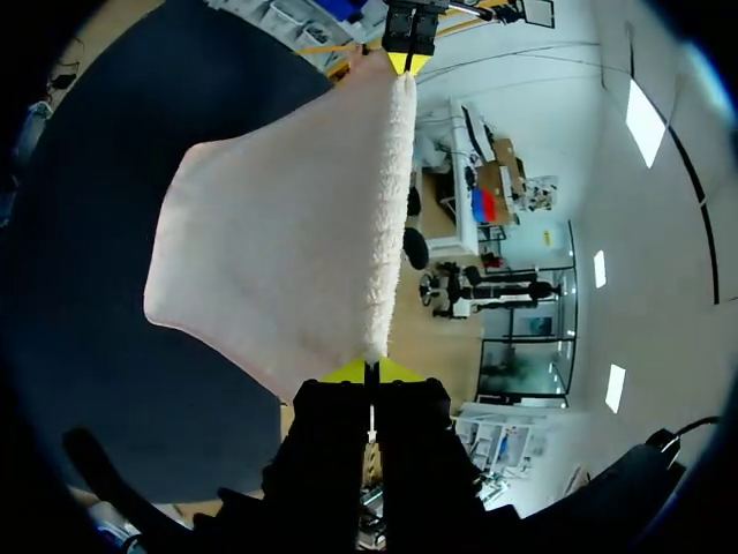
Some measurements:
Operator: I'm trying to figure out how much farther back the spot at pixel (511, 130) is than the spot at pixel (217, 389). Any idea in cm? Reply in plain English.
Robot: 159 cm farther.
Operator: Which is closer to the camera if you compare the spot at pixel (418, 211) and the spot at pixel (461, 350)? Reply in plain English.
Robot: Going with the spot at pixel (418, 211).
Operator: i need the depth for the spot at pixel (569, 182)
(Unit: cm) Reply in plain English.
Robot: I'd estimate 235 cm.
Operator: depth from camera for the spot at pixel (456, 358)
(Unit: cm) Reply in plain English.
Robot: Its depth is about 305 cm.
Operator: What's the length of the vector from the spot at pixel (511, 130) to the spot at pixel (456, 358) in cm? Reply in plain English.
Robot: I'd say 290 cm.
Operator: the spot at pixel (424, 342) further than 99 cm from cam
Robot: yes
